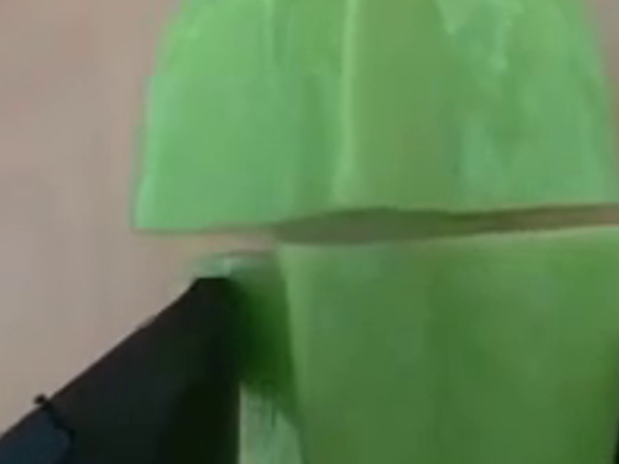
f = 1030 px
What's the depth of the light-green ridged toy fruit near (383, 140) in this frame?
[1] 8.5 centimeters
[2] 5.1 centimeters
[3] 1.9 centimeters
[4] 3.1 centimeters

1

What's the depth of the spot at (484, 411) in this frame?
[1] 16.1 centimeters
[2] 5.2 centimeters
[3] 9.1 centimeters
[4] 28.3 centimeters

3

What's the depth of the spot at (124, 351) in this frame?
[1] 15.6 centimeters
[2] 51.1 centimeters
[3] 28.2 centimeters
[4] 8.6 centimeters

4

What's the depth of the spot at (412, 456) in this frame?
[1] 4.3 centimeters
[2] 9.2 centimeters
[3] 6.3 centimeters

2

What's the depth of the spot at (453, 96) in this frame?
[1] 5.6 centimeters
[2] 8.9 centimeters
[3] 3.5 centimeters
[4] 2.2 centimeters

2

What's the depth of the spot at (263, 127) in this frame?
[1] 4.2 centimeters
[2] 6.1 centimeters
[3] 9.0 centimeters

3

